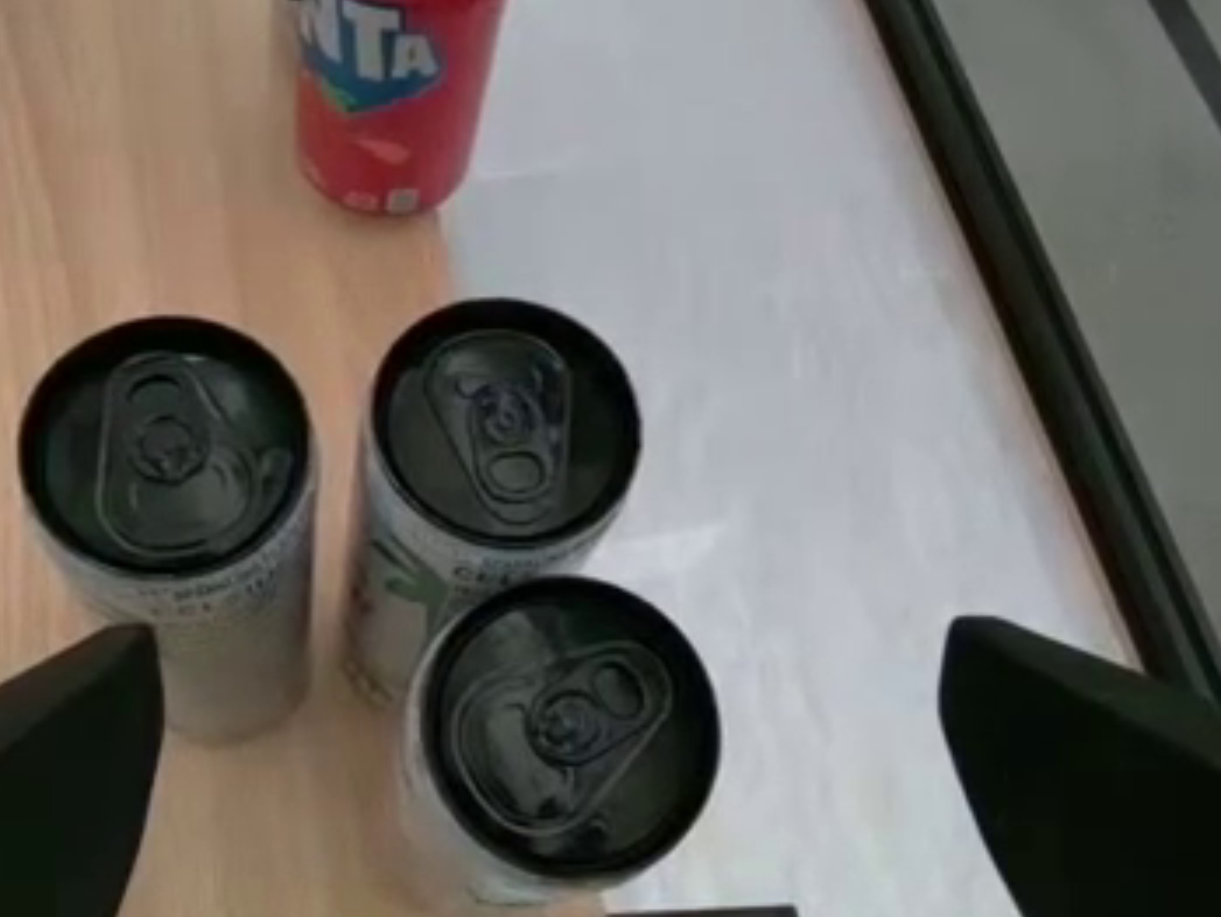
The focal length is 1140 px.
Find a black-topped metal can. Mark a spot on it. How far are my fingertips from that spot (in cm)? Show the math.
Where the fingertips would meet: at (556, 696), depth ~ 10.9 cm
Black-topped metal can: at (561, 736), depth ~ 20.2 cm
Forward = object depth - fingertip depth = 20.2 - 10.9 = 9.3 cm
Right of the fingertips ~ 1.0 cm
Down from the fingertips ~ 2.3 cm
Total distance = sqrt(forward**2 + right**2 + down**2) = sqrt(9.3**2 + 1.0**2 + 2.3**2) = 9.6 cm
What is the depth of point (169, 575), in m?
0.212
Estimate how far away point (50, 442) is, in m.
0.212
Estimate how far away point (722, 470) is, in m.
0.453
